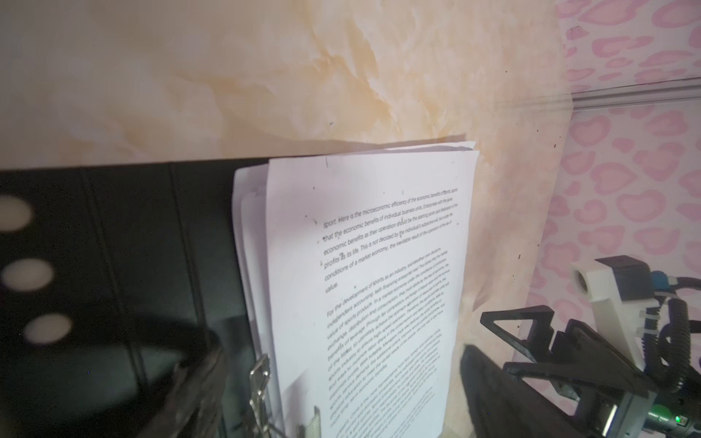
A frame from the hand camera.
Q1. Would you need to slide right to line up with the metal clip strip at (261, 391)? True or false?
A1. False.

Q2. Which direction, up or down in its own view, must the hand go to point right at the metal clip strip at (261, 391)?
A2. Down.

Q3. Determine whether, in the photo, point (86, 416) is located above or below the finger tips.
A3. Below.

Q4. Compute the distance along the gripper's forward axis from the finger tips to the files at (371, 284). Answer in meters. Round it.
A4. 0.06 m.

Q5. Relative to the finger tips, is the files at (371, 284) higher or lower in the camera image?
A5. Higher.

